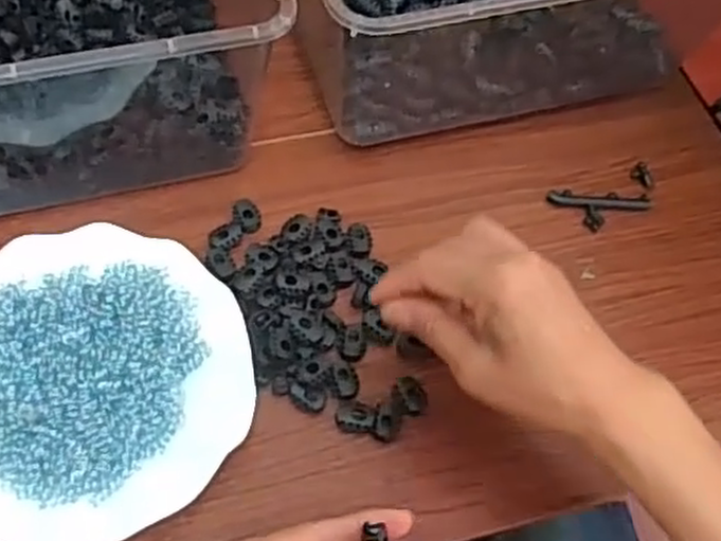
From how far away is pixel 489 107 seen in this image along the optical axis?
56.6 cm

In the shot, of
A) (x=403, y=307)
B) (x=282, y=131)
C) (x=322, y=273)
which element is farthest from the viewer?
(x=282, y=131)

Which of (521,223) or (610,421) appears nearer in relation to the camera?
(610,421)

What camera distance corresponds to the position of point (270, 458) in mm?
455

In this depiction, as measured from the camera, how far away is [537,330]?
389mm

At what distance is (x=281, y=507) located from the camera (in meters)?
0.44

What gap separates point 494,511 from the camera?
459 millimetres

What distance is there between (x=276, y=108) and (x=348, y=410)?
0.23m

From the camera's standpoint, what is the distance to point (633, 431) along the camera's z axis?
1.260ft

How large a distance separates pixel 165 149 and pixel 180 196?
1.71 inches

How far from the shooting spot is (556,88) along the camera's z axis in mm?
573

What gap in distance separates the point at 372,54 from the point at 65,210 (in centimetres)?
23.1

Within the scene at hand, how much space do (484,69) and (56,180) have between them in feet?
0.96

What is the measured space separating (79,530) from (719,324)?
0.40 m

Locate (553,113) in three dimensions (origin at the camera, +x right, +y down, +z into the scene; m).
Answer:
(0.137, -0.113, 0.589)

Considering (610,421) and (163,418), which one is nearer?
(610,421)

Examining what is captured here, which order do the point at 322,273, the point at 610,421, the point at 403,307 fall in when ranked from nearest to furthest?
the point at 610,421
the point at 403,307
the point at 322,273

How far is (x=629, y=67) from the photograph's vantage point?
0.59 m

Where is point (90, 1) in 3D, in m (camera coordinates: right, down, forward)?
(-0.185, -0.185, 0.536)

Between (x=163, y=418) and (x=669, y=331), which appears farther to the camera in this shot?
(x=669, y=331)

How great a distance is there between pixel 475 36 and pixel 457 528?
1.035ft

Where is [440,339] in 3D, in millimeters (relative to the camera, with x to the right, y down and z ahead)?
(40, 35, 414)

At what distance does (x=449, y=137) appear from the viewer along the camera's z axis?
22.70 inches
